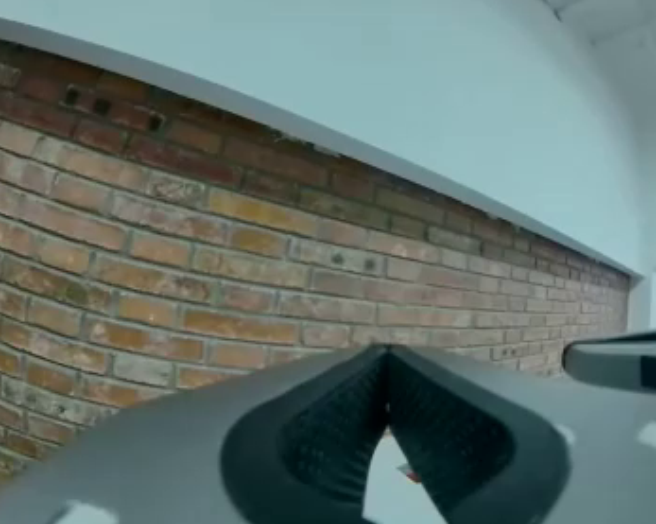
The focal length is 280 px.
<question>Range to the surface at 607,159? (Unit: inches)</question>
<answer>41.3 in</answer>
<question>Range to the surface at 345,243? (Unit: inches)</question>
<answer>25.3 in</answer>
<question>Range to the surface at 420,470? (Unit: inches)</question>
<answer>3.6 in</answer>
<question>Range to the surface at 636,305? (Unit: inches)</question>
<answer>59.8 in</answer>
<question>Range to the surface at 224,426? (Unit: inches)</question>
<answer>2.5 in</answer>
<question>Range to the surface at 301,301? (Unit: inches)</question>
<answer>24.1 in</answer>
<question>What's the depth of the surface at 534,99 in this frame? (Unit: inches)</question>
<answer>28.5 in</answer>
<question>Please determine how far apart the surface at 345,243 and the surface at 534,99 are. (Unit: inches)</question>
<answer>33.9 in</answer>
